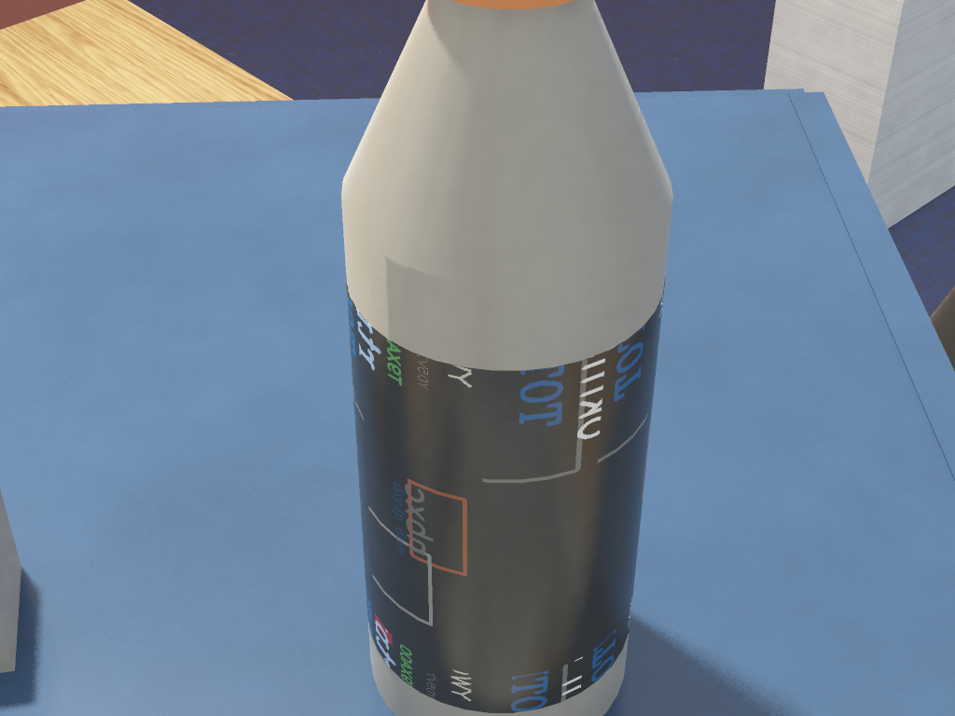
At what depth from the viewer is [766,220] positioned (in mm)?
468

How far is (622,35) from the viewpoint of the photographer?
9.501 ft

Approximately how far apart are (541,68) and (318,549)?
0.17 meters

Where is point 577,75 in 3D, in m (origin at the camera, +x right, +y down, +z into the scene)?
(0.015, -0.043, 0.230)

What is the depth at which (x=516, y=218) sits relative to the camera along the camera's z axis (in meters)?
0.23

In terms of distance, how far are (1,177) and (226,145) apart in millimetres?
73

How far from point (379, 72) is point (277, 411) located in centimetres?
244.7

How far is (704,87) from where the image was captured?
2740 mm

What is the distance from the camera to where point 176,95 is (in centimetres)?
119.5

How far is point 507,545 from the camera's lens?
10.71 inches

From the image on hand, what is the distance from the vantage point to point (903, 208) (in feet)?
7.81

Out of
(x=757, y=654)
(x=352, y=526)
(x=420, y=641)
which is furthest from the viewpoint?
(x=352, y=526)

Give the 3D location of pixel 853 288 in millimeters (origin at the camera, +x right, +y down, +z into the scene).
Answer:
(111, -20, 441)

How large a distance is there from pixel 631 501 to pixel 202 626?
4.41 inches

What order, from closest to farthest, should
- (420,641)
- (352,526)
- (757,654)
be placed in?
(420,641) → (757,654) → (352,526)

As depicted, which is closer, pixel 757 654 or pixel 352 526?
pixel 757 654

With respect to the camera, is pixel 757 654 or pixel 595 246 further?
pixel 757 654

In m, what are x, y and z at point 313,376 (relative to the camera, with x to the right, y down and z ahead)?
(-0.045, 0.005, 0.408)

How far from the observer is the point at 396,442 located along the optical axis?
26.6cm

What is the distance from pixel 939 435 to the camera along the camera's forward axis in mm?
390

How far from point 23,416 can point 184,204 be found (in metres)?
0.10

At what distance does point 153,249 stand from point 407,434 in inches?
8.49

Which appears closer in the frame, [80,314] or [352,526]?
[352,526]
